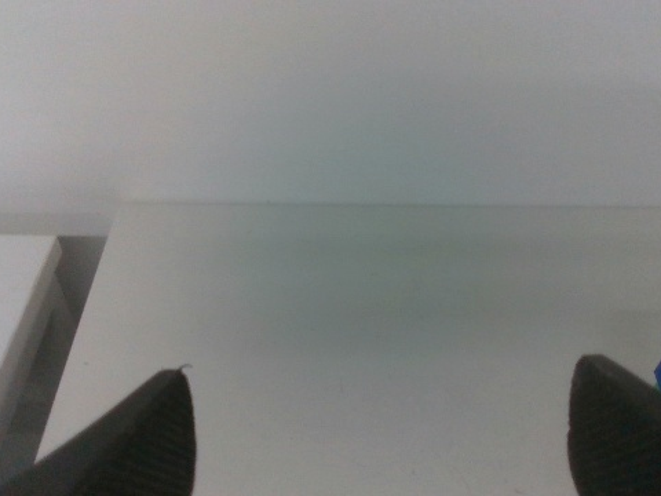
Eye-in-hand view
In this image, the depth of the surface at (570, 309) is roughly 62 cm.
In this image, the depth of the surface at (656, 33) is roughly 59 cm.
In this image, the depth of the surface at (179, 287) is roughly 65 cm.
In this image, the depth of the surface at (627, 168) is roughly 70 cm.
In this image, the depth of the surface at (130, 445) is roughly 9 cm.
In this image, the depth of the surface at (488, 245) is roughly 70 cm.
